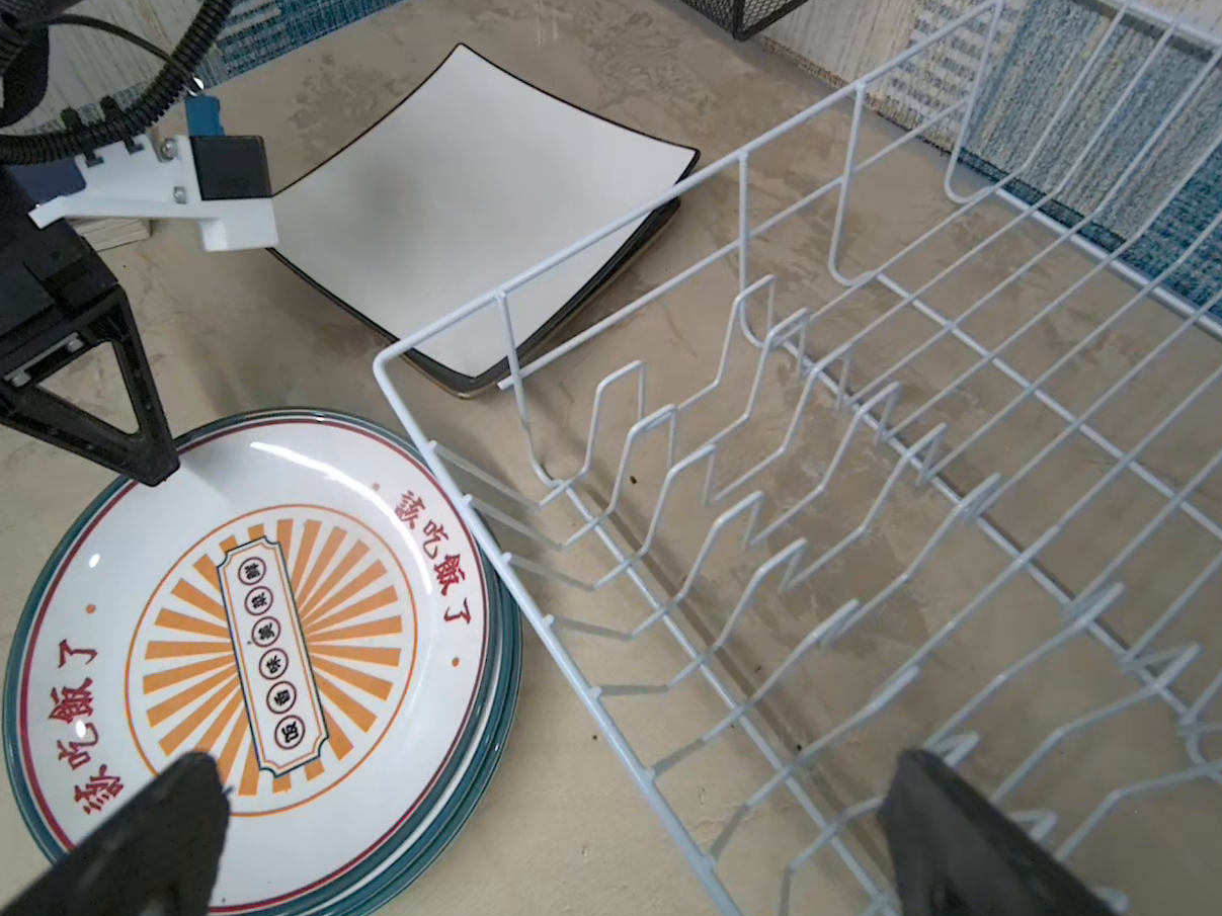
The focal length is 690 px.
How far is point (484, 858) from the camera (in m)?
0.285
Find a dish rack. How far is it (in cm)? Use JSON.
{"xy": [1008, 463], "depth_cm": 36.1}
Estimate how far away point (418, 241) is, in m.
0.427
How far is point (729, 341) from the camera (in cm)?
41.3
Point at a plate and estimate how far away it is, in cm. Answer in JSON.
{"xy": [300, 530], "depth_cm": 34.8}
